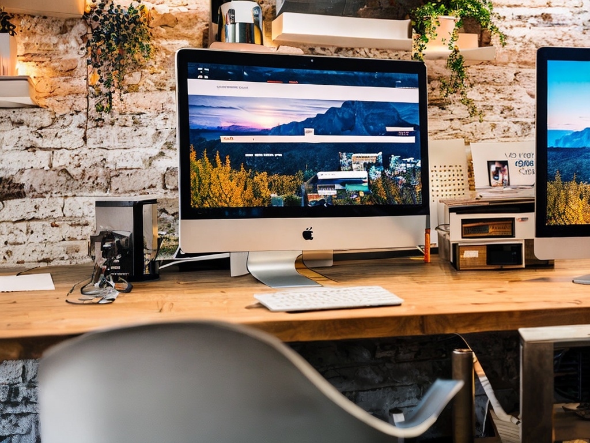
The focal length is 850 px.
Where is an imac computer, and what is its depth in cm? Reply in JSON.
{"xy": [299, 157], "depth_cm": 209.7}
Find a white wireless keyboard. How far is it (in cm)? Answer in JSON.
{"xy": [327, 297], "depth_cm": 182.4}
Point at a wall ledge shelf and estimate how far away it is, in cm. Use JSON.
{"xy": [341, 31], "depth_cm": 244.6}
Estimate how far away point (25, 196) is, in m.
2.37
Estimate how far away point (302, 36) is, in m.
2.43
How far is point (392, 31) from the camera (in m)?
2.48
